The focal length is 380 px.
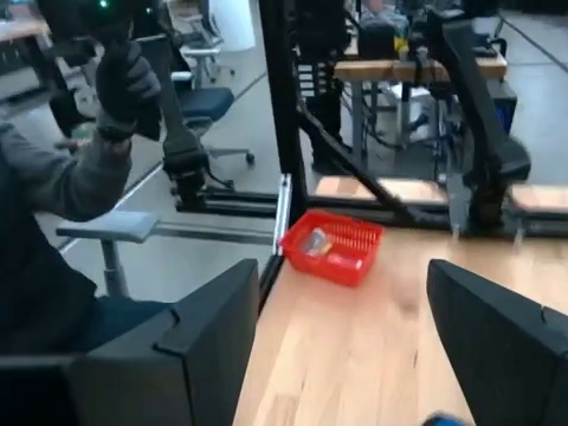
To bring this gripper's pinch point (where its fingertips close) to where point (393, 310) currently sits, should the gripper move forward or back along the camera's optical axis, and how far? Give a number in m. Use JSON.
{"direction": "forward", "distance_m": 0.459}

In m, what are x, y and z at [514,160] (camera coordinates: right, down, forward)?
(0.378, -0.087, 0.601)

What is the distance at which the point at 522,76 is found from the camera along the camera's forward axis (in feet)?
12.703

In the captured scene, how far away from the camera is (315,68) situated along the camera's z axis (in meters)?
1.948

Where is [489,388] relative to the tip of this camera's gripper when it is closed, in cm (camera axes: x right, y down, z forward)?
(2.3, 1.8, -3.3)

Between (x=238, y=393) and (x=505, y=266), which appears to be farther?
(x=505, y=266)

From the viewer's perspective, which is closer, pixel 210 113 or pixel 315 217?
pixel 315 217

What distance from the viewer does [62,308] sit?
803 millimetres

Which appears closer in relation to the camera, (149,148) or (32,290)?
(32,290)

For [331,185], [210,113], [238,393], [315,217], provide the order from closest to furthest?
1. [238,393]
2. [315,217]
3. [331,185]
4. [210,113]

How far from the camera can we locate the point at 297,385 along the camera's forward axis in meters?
0.493

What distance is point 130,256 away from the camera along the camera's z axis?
6.975ft

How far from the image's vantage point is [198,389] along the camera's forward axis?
0.065 meters

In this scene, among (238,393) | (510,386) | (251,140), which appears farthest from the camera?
(251,140)

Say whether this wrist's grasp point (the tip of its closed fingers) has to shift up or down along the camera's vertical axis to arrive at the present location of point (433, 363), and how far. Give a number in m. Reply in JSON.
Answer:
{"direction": "down", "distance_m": 0.179}

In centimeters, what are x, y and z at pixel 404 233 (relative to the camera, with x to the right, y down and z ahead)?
(22.9, 3.9, 71.5)

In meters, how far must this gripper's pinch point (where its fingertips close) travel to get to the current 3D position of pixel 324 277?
0.540

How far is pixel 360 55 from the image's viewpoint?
6.238ft

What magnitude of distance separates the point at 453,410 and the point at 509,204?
43.6 centimetres

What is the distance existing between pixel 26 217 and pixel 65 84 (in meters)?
3.428

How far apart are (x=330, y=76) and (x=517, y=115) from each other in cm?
204.8

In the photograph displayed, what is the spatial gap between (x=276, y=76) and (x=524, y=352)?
0.622 m

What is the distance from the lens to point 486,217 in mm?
665

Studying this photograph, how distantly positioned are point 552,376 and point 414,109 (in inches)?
126.91

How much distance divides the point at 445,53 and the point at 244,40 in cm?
468.9

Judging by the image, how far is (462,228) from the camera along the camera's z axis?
670mm

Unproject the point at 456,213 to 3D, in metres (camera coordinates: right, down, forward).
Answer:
(0.326, 0.001, 0.703)
